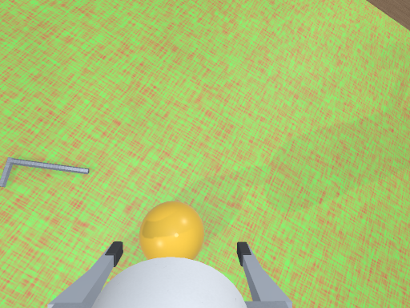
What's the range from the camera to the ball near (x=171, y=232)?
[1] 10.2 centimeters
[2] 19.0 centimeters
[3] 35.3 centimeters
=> 2
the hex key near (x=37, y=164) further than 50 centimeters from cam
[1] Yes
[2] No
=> 2
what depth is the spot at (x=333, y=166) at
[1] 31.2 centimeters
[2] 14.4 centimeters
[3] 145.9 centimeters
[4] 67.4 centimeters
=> 1
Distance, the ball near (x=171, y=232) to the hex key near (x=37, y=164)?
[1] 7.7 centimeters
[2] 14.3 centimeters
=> 2
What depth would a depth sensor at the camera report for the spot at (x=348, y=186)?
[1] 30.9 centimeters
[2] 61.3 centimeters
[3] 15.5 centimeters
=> 1
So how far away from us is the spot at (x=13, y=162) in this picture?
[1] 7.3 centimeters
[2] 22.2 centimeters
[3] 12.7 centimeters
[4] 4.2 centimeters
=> 2
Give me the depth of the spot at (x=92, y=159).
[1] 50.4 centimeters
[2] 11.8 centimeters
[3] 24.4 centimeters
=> 3
